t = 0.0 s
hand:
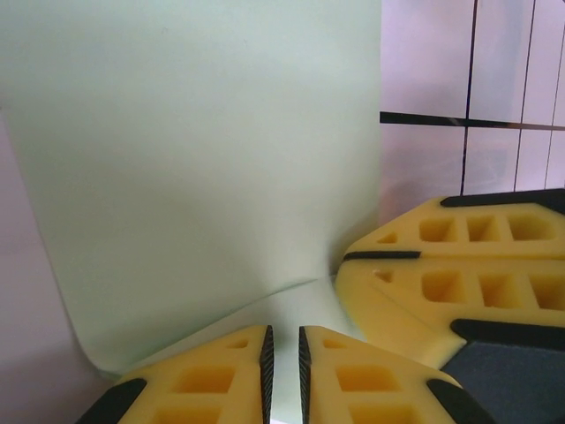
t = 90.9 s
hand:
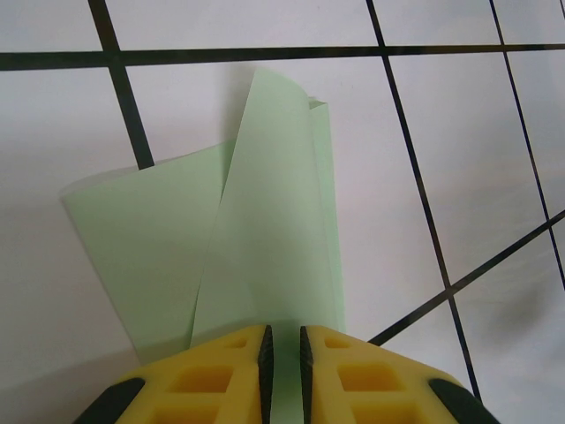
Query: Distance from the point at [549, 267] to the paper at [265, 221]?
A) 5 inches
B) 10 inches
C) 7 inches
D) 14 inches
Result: C) 7 inches
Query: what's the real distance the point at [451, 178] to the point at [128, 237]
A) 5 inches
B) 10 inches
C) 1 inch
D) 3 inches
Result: A) 5 inches
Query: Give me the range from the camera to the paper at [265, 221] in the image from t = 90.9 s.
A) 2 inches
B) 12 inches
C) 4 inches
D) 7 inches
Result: C) 4 inches
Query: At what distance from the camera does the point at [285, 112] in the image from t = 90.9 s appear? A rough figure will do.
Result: 4 inches.
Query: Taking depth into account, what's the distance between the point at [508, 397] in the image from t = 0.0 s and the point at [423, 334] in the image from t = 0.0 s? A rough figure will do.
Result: 1 inch.
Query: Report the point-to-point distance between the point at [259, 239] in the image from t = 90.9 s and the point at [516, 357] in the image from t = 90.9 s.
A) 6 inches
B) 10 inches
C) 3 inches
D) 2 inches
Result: A) 6 inches
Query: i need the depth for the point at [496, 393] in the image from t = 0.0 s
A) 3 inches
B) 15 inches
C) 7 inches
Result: A) 3 inches
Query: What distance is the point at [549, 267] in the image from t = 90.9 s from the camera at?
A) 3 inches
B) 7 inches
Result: B) 7 inches
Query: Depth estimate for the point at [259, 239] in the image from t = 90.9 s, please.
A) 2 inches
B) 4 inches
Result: B) 4 inches
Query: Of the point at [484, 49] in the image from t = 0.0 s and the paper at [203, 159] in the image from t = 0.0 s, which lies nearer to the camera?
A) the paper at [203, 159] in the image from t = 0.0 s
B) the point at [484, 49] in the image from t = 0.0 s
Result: A) the paper at [203, 159] in the image from t = 0.0 s
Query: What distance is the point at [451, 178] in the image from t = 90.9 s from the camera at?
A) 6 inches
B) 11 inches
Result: A) 6 inches
